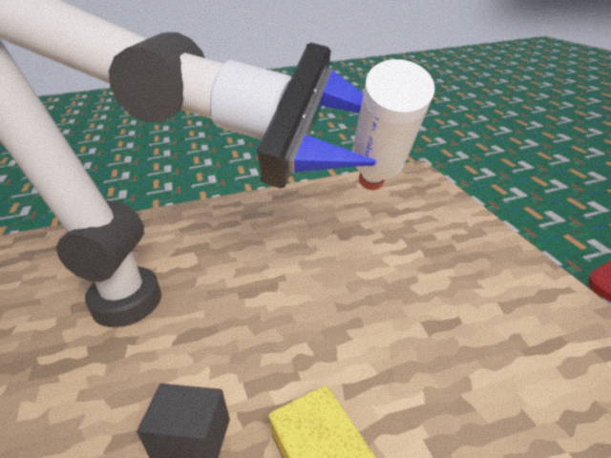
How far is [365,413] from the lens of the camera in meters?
0.45

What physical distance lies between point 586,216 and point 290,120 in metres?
1.96

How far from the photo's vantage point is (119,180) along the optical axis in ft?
7.86

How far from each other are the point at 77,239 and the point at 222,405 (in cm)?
25.9

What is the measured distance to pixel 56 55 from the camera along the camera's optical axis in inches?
16.15

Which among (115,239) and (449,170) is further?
(449,170)

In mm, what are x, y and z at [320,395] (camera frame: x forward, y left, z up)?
(428, -15, -169)

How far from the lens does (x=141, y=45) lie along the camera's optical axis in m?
0.40

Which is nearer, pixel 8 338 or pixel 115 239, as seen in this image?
pixel 115 239

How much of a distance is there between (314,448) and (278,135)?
0.941 ft

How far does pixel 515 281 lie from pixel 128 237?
0.54m

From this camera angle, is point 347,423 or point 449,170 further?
point 449,170

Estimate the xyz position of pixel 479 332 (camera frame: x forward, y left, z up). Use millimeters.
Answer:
(537, -222, -132)

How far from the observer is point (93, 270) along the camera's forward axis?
1.720ft

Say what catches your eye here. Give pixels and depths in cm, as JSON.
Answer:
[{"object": "bottle", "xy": [390, 118], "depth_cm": 34.6}, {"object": "block", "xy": [184, 422], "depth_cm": 39.3}]

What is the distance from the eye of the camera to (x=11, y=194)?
2321mm

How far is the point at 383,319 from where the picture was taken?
22.18 inches

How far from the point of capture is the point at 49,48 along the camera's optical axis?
0.40 metres
